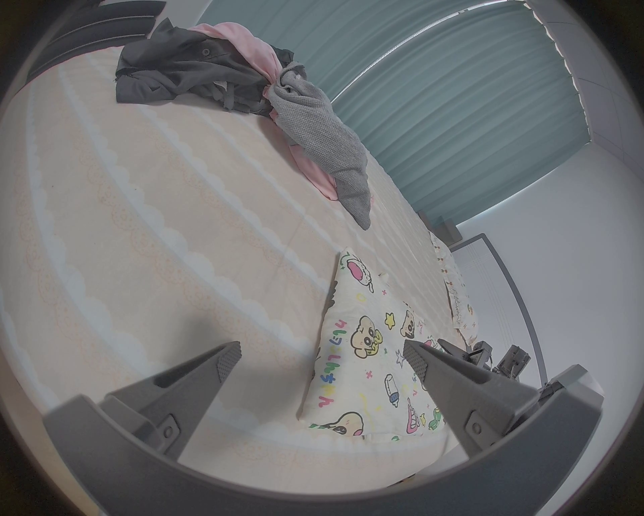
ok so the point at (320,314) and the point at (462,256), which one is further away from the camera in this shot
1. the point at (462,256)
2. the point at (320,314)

1. the point at (462,256)

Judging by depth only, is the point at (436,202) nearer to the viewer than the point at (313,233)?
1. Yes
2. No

2. No

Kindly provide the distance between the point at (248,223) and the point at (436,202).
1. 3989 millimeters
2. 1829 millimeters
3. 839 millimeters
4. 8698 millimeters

2. 1829 millimeters

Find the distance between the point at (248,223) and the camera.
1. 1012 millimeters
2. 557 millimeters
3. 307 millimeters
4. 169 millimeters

4. 169 millimeters

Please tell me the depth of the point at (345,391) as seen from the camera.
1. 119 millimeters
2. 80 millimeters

1. 119 millimeters

